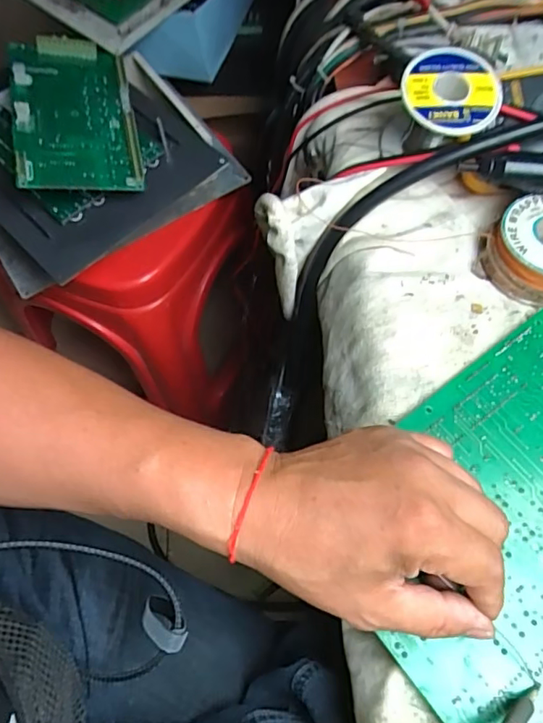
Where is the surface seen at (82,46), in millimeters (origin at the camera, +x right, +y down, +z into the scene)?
(-203, -338, 586)

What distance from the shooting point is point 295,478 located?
253 mm

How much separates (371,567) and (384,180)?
0.910 ft

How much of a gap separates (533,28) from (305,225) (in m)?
0.274

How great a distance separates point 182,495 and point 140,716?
22.8 centimetres

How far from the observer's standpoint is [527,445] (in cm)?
31.3

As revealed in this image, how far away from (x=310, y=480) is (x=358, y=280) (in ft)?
0.587

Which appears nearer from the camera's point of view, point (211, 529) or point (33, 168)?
point (211, 529)

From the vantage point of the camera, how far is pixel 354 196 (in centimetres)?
39.8

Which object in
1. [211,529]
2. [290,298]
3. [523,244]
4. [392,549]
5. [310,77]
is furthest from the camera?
[310,77]

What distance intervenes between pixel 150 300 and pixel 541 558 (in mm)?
494

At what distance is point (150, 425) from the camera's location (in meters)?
0.270

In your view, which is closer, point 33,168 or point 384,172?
point 384,172

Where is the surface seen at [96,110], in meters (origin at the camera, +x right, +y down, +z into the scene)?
(-0.179, -0.258, 0.560)

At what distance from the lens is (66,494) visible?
10.56 inches

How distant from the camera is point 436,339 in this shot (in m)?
0.352

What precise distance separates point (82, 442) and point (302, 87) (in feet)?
1.327

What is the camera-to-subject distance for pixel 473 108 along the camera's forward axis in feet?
1.171

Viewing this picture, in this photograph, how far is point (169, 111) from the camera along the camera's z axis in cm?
62.0

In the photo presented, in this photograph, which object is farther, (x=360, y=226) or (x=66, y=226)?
(x=66, y=226)

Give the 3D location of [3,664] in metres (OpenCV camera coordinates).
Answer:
(-0.140, 0.159, 0.287)

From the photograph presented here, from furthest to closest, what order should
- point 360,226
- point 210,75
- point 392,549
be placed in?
point 210,75, point 360,226, point 392,549

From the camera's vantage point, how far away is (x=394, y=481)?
0.236 metres
